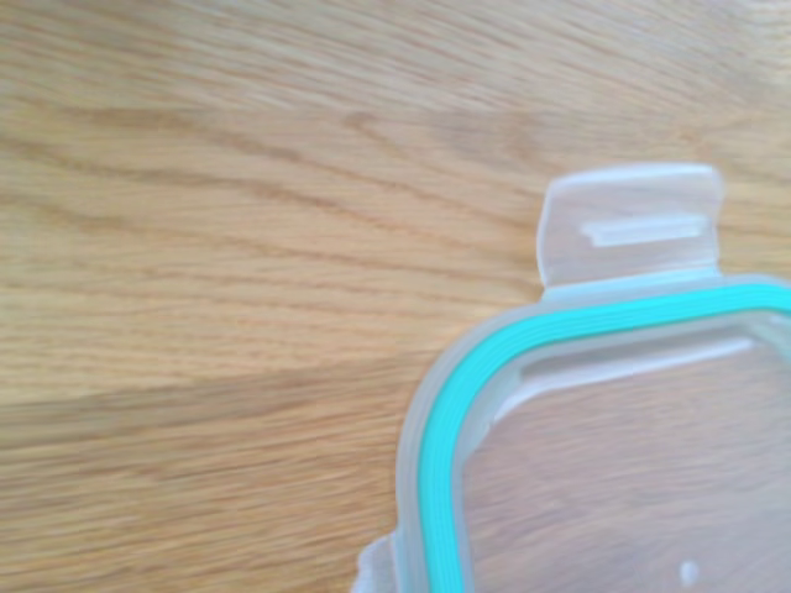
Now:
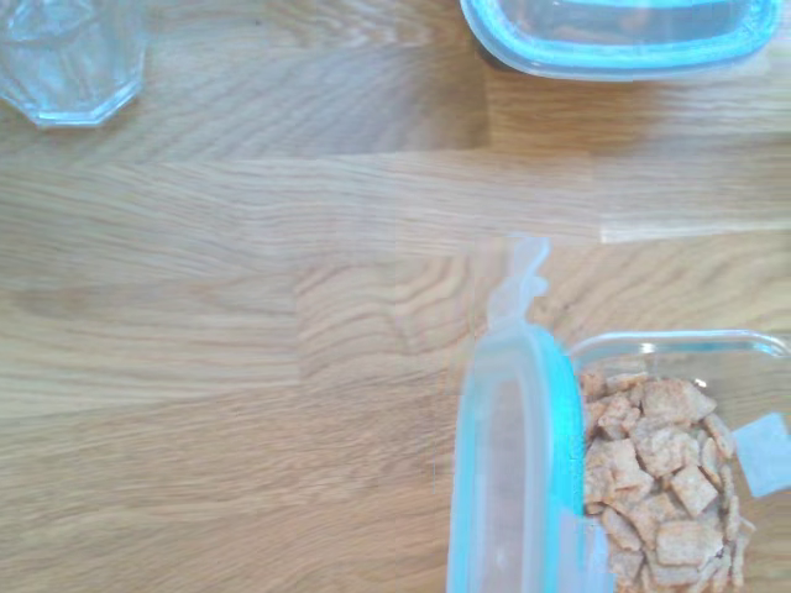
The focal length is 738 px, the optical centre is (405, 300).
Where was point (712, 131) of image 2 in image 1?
out of view
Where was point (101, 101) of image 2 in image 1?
out of view
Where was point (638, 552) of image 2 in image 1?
out of view
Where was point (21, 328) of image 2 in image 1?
[444, 181]
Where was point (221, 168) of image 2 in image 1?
out of view
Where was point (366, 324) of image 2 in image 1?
out of view
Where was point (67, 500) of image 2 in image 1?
[534, 500]
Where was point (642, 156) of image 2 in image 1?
out of view
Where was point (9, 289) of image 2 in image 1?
[420, 107]
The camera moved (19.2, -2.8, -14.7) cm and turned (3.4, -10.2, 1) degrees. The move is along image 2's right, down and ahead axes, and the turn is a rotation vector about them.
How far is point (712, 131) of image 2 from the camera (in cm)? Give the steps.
Match in image 1: out of view, so can't triangulate
Estimated depth ≈ 38.4 cm
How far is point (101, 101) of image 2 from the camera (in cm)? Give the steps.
Match in image 1: out of view, so can't triangulate
Estimated depth ≈ 31.6 cm
